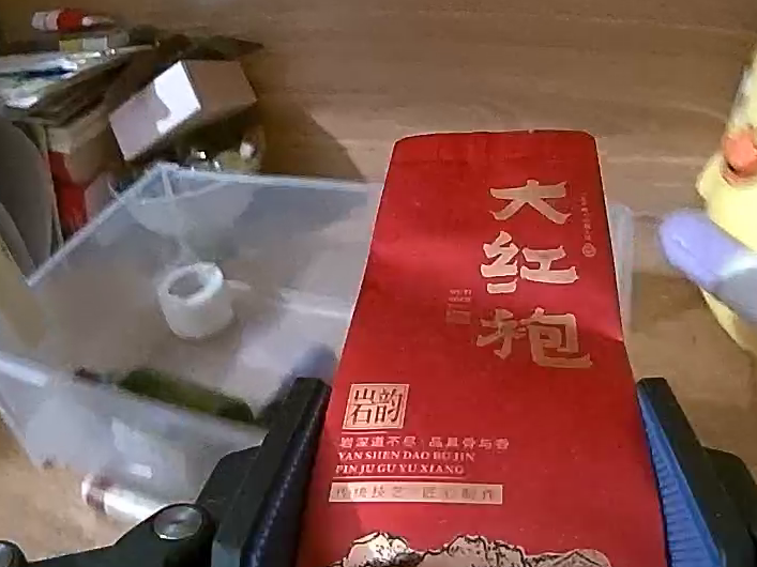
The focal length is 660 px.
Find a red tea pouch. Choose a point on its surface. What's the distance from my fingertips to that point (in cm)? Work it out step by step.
Where the fingertips would meet: pixel (481, 413), depth ≈ 12.9 cm
Red tea pouch: pixel (488, 379), depth ≈ 11.1 cm
Forward = object depth - fingertip depth = 11.1 - 12.9 = -1.8 cm
Right of the fingertips ≈ 0.1 cm
Down from the fingertips ≈ -1.1 cm
Straight-line distance = √(forward² + right² + down²) = √((-1.8)² + 0.1² + (-1.1)²) = 2.1 cm
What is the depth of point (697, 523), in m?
0.078
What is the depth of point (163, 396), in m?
0.239
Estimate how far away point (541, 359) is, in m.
0.115
